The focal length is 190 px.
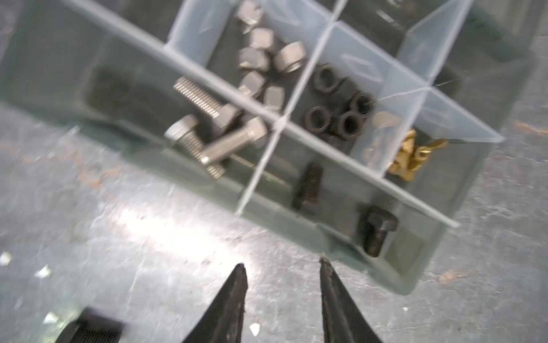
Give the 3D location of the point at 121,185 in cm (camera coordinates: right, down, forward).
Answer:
(-13.3, 1.5, 16.5)

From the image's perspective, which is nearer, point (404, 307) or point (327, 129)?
point (327, 129)

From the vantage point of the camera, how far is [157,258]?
6.89 inches

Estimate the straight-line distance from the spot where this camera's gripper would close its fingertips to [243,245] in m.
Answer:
0.10

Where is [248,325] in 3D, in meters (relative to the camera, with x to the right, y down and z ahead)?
(-0.029, 0.148, 0.194)

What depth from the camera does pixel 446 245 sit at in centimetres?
21.1

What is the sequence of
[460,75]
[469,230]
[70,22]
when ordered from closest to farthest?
1. [70,22]
2. [460,75]
3. [469,230]

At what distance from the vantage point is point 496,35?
14.1 cm

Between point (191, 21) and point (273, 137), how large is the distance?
0.263 ft

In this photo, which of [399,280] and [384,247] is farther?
[384,247]

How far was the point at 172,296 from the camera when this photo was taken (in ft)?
0.59

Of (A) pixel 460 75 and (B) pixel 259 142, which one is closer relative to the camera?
(B) pixel 259 142

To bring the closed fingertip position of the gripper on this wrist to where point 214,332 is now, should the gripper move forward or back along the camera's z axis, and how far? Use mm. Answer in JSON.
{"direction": "back", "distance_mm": 36}

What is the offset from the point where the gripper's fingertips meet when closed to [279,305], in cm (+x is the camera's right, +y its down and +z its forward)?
(-0.3, 8.0, 10.1)

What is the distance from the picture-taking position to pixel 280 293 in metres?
0.19

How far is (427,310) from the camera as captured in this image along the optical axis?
0.22m

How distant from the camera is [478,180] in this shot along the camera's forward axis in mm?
207

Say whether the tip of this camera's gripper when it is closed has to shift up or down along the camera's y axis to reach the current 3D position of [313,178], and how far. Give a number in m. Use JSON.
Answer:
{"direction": "up", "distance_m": 0.042}

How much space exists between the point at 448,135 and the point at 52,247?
348 mm

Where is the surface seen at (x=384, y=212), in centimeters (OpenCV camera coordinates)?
(10.2, 4.0, 18.3)

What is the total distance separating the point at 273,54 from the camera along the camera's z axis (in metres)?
0.15

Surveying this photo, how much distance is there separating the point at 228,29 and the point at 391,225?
210 mm

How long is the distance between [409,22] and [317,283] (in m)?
0.24

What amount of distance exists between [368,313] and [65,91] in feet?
1.12

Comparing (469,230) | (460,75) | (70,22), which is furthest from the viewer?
(469,230)

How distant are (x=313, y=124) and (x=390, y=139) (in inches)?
2.39

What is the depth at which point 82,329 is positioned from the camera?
162 mm
